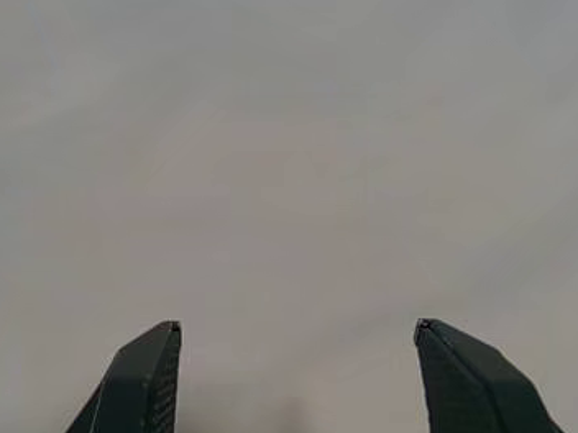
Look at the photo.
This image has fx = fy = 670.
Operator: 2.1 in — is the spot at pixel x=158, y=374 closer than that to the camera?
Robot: No
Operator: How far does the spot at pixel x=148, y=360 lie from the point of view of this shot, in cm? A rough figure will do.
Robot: 9
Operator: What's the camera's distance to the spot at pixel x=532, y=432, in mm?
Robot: 77
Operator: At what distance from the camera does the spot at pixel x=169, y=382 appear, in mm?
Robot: 94
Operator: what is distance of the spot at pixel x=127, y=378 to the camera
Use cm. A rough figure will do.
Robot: 8
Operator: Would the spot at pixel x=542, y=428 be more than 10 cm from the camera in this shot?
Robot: No
